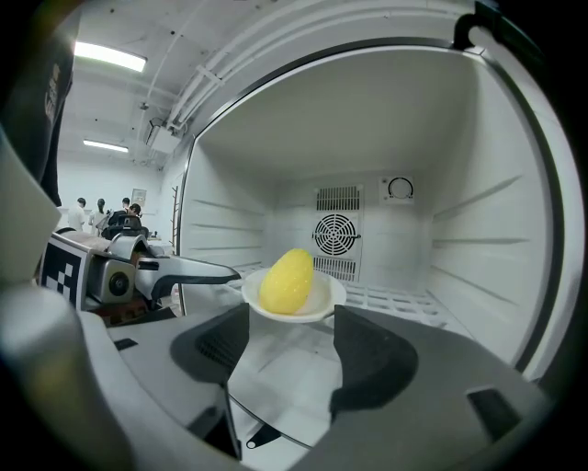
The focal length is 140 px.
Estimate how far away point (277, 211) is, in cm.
34.8
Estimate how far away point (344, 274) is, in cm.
25.9
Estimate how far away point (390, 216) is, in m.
0.217
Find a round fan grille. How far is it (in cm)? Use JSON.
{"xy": [335, 232], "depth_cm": 26.2}
